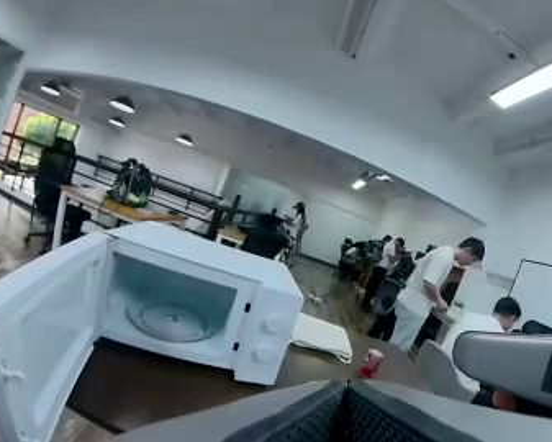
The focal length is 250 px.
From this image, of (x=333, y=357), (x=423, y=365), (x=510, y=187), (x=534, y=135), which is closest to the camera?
(x=333, y=357)

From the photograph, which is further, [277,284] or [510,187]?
[510,187]

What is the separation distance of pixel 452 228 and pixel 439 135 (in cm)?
168.3

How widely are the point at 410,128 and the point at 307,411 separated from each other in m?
3.424

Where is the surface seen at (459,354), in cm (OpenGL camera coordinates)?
(9.3, -7.0, -9.3)

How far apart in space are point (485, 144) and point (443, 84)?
3.619ft

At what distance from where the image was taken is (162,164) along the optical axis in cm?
560.6

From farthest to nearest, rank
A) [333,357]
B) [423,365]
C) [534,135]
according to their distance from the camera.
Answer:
[534,135], [423,365], [333,357]

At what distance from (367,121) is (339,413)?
10.621 feet

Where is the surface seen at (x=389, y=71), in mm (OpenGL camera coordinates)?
(1340, 2004, -2787)

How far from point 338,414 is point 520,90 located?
2460 millimetres

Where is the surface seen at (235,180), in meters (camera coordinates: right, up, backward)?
(-0.896, 0.874, -5.559)

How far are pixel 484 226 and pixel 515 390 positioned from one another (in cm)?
399.9

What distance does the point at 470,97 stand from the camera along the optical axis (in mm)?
2267

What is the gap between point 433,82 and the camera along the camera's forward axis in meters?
2.575

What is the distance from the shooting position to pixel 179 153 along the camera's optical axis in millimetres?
5561

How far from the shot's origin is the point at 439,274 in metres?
1.576

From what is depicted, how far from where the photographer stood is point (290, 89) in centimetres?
292.2

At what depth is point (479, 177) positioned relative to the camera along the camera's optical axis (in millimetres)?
2691

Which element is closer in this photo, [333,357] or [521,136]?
[333,357]

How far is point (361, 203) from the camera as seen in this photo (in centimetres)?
505.3

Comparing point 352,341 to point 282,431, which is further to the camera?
point 352,341

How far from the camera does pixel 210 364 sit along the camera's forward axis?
0.533 m
